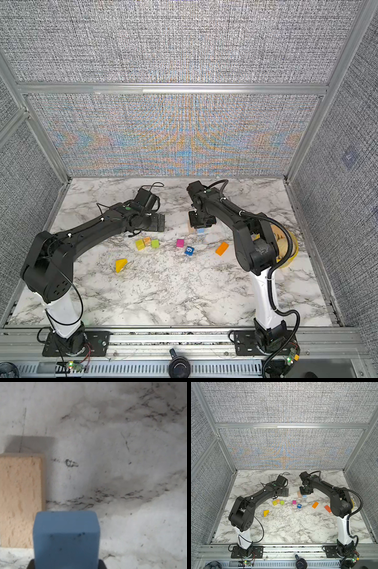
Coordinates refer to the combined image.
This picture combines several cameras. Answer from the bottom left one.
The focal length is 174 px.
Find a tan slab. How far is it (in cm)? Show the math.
Pixel: (19, 499)
Opposite edges: (18, 453), (23, 548)
Apparent span = sqrt((23 - 18)**2 + (548 - 453)**2) = 95 px
Physical span ~ 6.0 cm
Distance from the camera = focal length * physical span / apparent span = 174 * 6.0 / 95 = 11.0 cm
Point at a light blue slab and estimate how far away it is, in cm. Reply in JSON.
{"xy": [67, 537], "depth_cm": 7.2}
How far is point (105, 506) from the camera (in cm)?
12.4
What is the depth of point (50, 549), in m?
0.07
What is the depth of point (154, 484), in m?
0.12
